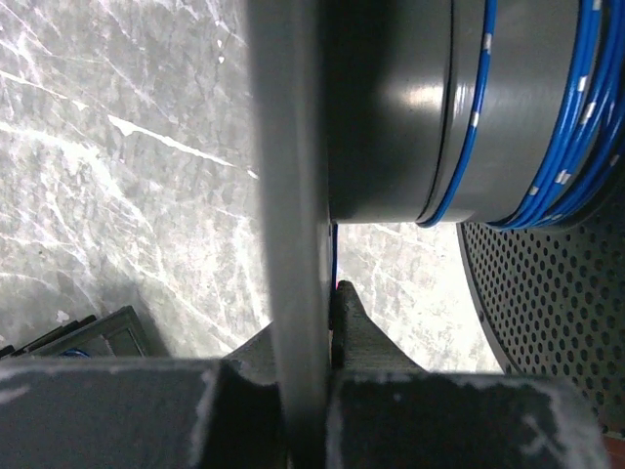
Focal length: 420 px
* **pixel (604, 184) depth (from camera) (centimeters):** 9.7
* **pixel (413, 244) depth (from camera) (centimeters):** 31.3
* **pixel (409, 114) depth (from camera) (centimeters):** 10.0
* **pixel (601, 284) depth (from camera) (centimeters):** 9.8
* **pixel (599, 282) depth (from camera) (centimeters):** 9.8
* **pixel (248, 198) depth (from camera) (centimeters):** 32.9
